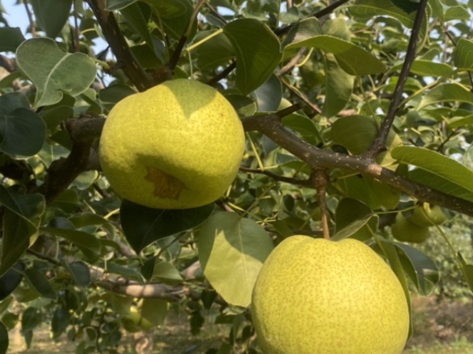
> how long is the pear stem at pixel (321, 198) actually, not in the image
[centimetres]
4.7 centimetres.
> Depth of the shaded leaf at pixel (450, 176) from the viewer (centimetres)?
52.0 centimetres.
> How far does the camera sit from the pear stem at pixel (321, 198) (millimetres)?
566 millimetres.
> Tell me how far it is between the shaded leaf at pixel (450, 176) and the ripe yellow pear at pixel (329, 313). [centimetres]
11.0 centimetres.
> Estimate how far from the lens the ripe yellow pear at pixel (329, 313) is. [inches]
19.6 inches.
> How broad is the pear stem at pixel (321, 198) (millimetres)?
5 millimetres.
